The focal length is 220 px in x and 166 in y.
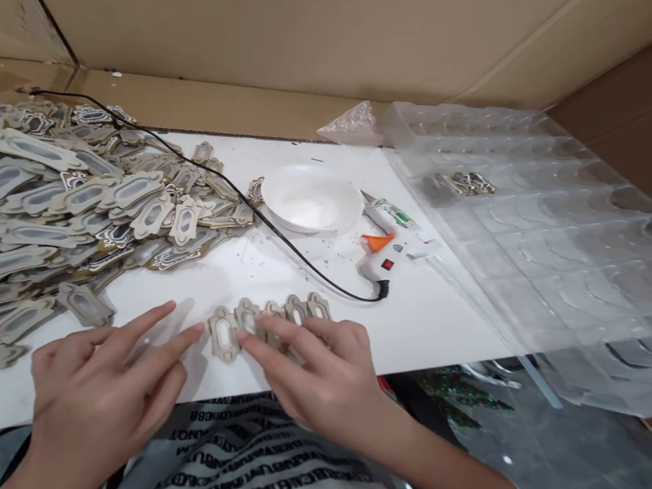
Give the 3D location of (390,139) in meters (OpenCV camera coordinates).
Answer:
(0.101, -0.233, 0.417)

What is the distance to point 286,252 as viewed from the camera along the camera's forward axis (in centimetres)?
25.6

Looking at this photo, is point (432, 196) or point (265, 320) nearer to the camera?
point (265, 320)

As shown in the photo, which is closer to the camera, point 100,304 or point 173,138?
point 100,304

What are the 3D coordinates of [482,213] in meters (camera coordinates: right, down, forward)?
(0.207, -0.057, 0.384)

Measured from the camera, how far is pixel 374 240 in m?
0.298

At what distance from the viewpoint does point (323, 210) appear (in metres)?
0.281

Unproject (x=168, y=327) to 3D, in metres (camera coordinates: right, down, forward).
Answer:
(-0.138, 0.100, 0.170)

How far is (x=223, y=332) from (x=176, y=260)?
10.0 centimetres

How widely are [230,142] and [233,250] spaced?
0.227 metres

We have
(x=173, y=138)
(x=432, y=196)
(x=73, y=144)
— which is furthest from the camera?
(x=432, y=196)

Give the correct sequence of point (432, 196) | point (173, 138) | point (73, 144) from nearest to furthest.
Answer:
point (73, 144), point (173, 138), point (432, 196)

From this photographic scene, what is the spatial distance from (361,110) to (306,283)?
371 mm

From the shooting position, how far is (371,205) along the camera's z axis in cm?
31.4

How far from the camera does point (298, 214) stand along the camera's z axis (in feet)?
0.867

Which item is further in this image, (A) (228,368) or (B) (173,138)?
(B) (173,138)

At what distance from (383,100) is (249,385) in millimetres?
620

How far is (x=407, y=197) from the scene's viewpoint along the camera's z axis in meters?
0.385

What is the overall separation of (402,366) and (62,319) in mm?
322

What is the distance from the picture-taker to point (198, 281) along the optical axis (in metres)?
0.199

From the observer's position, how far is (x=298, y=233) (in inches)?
10.91

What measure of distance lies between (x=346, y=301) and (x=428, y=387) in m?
0.961

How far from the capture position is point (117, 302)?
16.0 centimetres
